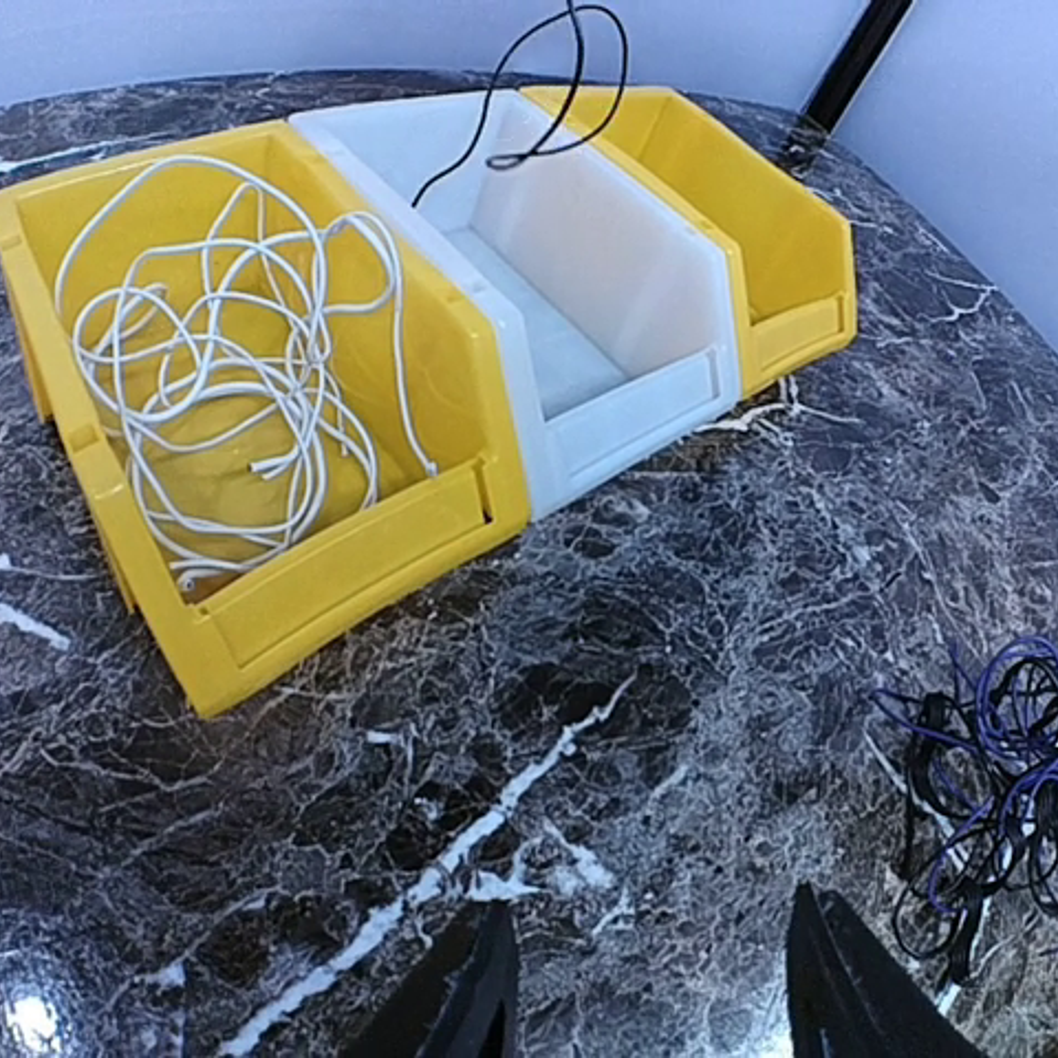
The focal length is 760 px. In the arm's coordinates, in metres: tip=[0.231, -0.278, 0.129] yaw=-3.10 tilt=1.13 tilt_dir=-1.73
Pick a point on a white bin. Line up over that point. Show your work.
White bin: pixel (602, 296)
Going straight down, the gripper lands at: (481, 983)
Gap right in the picture ≈ 0.018 m
Gap up in the picture ≈ 0.272 m
Picture right, in the arm's axes = (cos(yaw), sin(yaw)) = (cos(-3.10), sin(-3.10)) = (-0.999, -0.042)
Picture up, in the arm's axes = (-sin(yaw), cos(yaw)) = (0.042, -0.999)
Move = gap right * picture right + gap up * picture up = 0.018 * (-0.999, -0.042) + 0.272 * (0.042, -0.999) = (-0.007, -0.272) m
Goal = tip + move = (0.231, -0.278) + (-0.007, -0.272) = (0.224, -0.550) m
Length of the move = sqrt((-0.007)^2 + (-0.272)^2) = 0.272 m
Lined up to begin with (within 0.02 m)? 0.272 >= 0.02, so no
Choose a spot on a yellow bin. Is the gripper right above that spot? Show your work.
Yellow bin: pixel (783, 241)
Going straight down, the gripper lands at: (481, 983)
Gap right in the picture ≈ 0.112 m
Gap up in the picture ≈ 0.349 m
Picture right, in the arm's axes = (cos(yaw), sin(yaw)) = (cos(-3.10), sin(-3.10)) = (-0.999, -0.042)
Picture up, in the arm's axes = (-sin(yaw), cos(yaw)) = (0.042, -0.999)
Move = gap right * picture right + gap up * picture up = 0.112 * (-0.999, -0.042) + 0.349 * (0.042, -0.999) = (-0.097, -0.353) m
Goal = tip + move = (0.231, -0.278) + (-0.097, -0.353) = (0.134, -0.631) m
Length of the move = sqrt((-0.097)^2 + (-0.353)^2) = 0.366 m
Lined up (within 0.02 m)? 0.366 >= 0.02, so no
